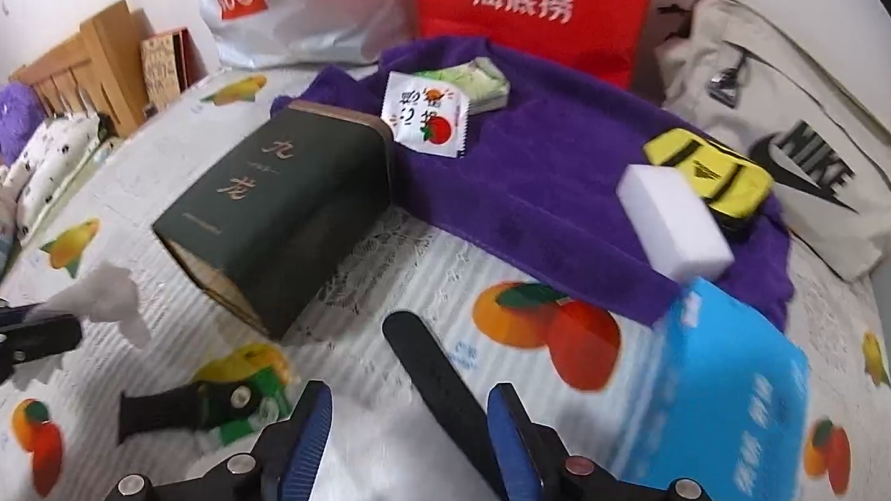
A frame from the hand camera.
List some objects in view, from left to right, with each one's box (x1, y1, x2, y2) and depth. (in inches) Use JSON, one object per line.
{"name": "dark green box", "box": [153, 101, 392, 340], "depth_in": 6.1}
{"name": "purple towel", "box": [301, 37, 794, 330], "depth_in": 9.5}
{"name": "white condiment packet", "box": [382, 72, 469, 158], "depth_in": 10.1}
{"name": "white sponge", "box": [617, 165, 733, 284], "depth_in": 7.1}

